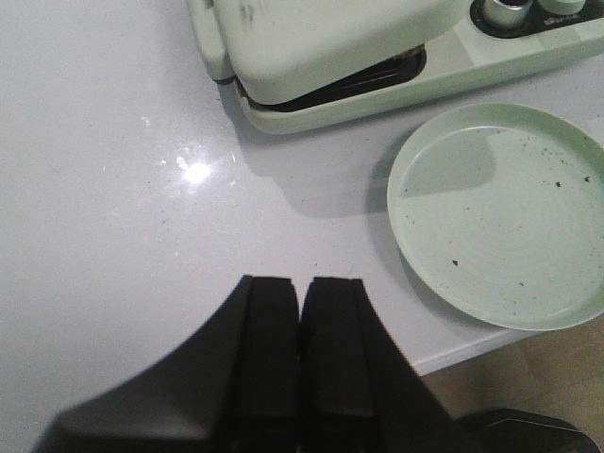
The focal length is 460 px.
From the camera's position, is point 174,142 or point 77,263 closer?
point 77,263

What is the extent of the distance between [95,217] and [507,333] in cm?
32.7

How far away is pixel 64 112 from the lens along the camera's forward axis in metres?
0.418

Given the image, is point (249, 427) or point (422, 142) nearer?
point (249, 427)

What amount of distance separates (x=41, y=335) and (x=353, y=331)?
0.325 m

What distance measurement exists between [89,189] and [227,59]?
16.3 cm

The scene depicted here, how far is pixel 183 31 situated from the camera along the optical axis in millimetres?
455

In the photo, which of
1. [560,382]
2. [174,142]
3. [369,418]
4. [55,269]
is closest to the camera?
[369,418]

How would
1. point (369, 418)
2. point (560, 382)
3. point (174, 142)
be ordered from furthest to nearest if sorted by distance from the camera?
point (560, 382), point (174, 142), point (369, 418)

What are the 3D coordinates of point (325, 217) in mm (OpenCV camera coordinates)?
(18, 10, 372)

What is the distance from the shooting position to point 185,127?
1.342 feet

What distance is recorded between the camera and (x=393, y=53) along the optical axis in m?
0.314

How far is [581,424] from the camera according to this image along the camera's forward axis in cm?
102.5

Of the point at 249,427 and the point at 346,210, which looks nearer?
the point at 249,427

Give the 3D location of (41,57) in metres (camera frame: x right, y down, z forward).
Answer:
(-0.250, -0.142, 0.445)

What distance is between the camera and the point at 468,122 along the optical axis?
392 millimetres

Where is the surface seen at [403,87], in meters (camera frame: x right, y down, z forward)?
(0.076, -0.089, 0.350)

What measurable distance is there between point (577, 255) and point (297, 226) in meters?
0.211

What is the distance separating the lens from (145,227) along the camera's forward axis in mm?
371

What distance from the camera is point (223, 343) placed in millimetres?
82

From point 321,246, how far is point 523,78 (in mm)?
243

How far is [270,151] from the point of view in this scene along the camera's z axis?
39.8 cm

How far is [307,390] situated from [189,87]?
15.36 inches
